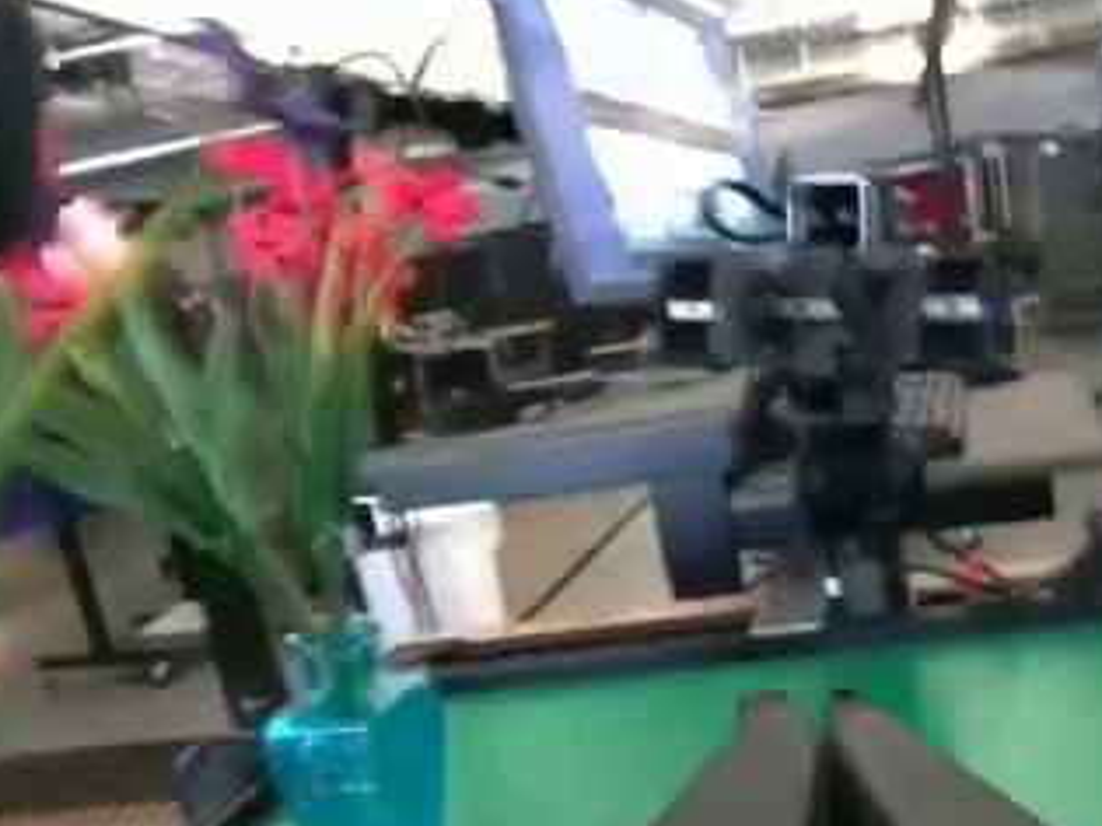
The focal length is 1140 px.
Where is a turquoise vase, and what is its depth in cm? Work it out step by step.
Position in the image: (358, 729)
Endpoints: (267, 752), (446, 752)
Size in the image = 446 - 267 = 179 px
True size ~ 8.5 cm
Depth = focal length * true size / size in the image = 1140 * 8.5 / 179 = 54.1 cm
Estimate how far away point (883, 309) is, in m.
0.583
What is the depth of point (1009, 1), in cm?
432.2
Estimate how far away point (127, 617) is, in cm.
442.0
